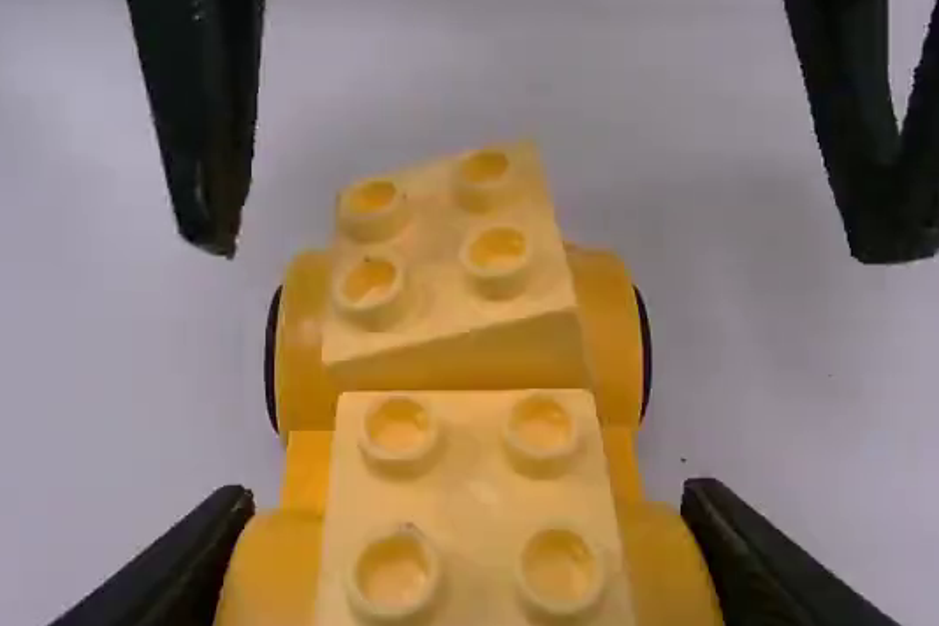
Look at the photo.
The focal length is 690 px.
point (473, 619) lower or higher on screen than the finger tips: lower
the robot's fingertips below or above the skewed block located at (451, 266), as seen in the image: below
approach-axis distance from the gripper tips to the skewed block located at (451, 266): 11 millimeters
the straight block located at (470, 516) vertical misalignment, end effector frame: up by 18 millimeters
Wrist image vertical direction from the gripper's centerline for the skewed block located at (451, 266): up
